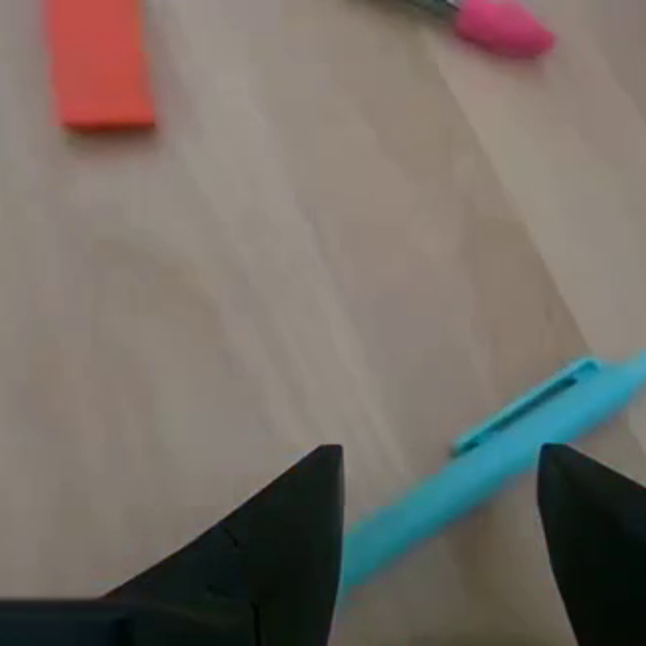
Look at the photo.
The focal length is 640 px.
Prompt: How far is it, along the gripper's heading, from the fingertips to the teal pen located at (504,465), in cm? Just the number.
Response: 1.7

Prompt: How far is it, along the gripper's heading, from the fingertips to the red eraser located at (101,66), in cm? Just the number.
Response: 6.0

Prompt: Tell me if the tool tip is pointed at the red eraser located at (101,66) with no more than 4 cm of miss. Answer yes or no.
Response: No

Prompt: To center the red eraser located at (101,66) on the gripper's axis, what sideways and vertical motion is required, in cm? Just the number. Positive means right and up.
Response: [-7.2, 6.7]

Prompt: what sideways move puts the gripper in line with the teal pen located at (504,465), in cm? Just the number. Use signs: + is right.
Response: 1.5

